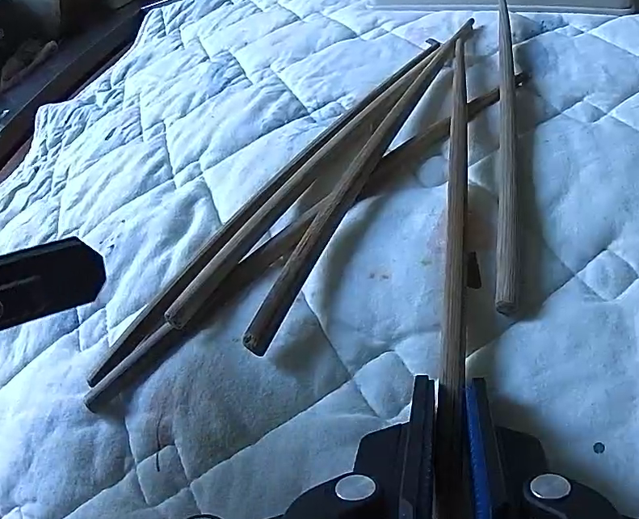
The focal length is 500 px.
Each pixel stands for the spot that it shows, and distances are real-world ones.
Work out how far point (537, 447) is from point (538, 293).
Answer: Approx. 2.5 inches.
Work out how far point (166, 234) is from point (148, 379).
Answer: Approx. 2.8 inches.
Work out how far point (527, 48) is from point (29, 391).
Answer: Approx. 11.7 inches.
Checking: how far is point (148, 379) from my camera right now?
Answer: Approx. 6.4 inches.
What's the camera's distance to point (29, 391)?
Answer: Approx. 7.1 inches.
